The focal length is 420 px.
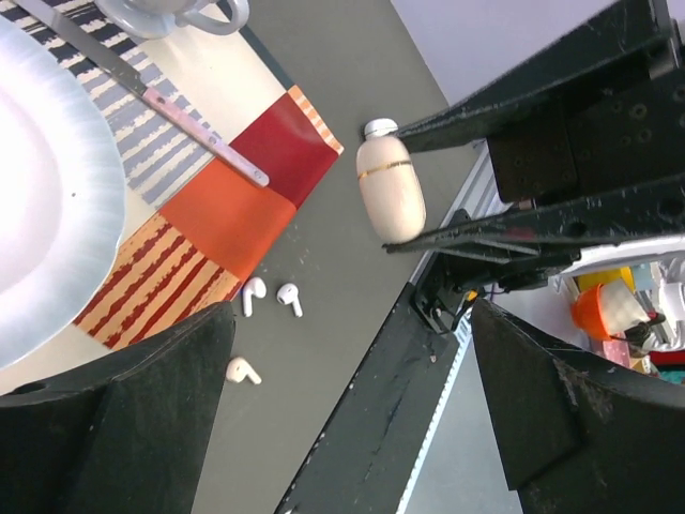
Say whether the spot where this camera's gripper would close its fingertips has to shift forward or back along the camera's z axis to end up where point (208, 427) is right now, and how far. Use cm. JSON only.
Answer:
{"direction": "back", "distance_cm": 2.5}

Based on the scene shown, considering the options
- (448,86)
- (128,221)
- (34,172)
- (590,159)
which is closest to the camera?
(590,159)

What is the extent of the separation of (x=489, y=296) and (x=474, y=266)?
14.2cm

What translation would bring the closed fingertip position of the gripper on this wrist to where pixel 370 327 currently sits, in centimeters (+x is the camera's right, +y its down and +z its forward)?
(2.3, 5.2, 28.2)

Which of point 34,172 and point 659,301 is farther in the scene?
point 659,301

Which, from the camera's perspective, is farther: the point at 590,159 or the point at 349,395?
the point at 349,395

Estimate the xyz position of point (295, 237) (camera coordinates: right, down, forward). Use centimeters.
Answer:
(-4.8, -1.9, 38.9)

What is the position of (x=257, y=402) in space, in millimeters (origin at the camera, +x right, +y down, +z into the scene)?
(-71, 113, 325)

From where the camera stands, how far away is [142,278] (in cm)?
28.1

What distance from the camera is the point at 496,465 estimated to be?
0.529 m

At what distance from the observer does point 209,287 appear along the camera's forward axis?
308 mm

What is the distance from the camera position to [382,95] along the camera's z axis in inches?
21.18

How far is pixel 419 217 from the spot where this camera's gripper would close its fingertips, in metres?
0.048

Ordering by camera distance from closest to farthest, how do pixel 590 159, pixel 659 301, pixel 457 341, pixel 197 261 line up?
1. pixel 590 159
2. pixel 197 261
3. pixel 457 341
4. pixel 659 301

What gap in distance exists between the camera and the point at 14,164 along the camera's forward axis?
0.236m

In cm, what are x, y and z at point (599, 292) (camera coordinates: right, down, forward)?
(47.7, 6.7, 78.6)

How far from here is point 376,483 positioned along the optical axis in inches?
15.16

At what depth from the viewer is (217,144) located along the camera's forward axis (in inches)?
13.39

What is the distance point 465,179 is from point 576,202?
49.8cm

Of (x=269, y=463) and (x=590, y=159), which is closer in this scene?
(x=590, y=159)

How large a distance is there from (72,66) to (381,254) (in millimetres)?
319

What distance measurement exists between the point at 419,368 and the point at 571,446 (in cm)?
39.6

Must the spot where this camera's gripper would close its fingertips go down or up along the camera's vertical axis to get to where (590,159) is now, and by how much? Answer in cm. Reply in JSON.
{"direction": "up", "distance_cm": 6.3}

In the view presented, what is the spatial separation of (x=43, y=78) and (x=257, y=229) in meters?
0.170

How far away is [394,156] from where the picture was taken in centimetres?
16.1

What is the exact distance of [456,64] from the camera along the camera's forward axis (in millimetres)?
674

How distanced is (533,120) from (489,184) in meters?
0.515
